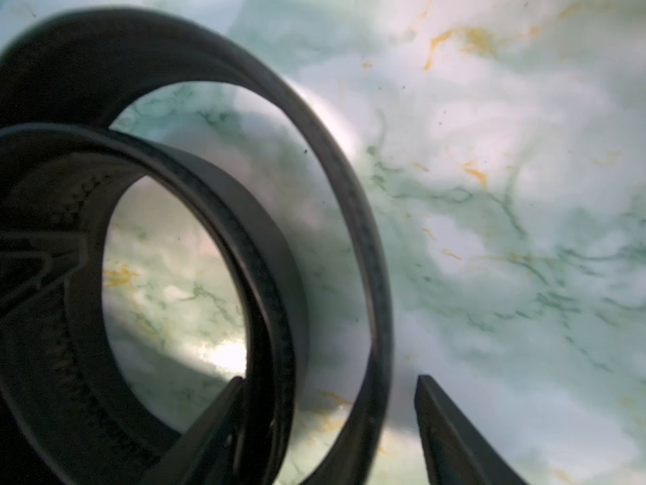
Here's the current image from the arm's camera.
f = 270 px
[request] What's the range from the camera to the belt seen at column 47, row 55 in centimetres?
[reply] approx. 9.3 centimetres
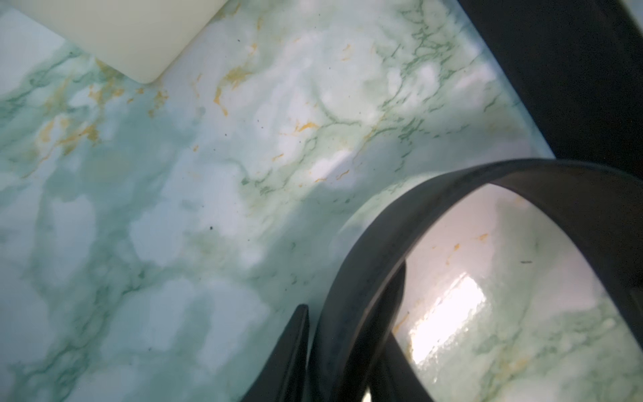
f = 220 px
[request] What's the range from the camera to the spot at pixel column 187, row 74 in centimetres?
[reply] approx. 10.8 centimetres
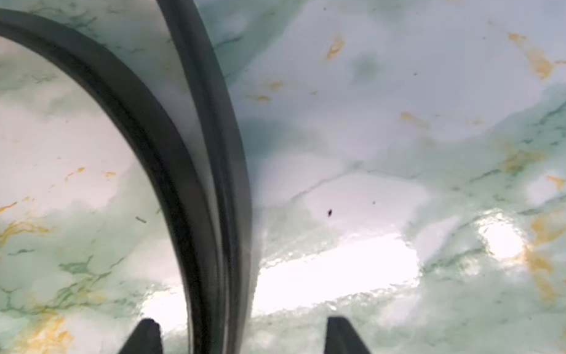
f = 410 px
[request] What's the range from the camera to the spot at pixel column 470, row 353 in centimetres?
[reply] approx. 16.5 centimetres
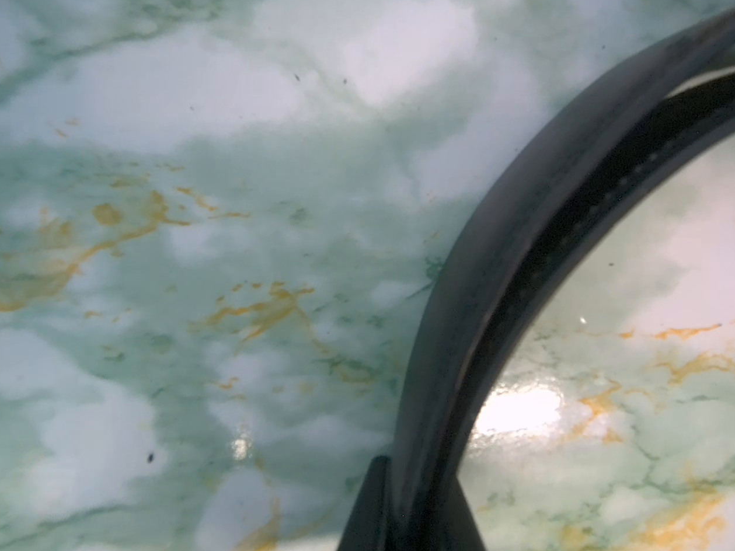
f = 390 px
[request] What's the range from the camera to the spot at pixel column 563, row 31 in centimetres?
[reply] approx. 8.6 centimetres
